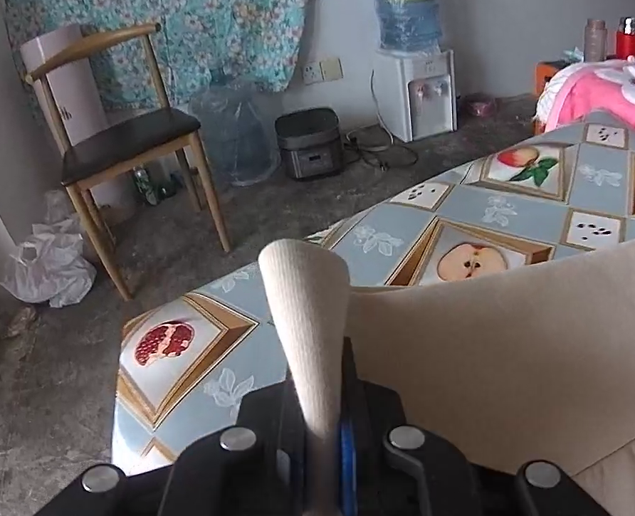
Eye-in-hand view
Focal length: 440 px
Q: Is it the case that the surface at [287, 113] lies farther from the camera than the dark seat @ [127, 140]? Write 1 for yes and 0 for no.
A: 1
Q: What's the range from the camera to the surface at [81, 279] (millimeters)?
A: 1256 millimeters
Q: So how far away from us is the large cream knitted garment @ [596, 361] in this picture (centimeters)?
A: 13.8 centimeters
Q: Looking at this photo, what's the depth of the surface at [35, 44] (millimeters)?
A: 1174 millimeters
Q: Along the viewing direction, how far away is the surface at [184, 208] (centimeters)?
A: 159.3 centimeters
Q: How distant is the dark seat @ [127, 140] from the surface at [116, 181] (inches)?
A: 19.7 inches
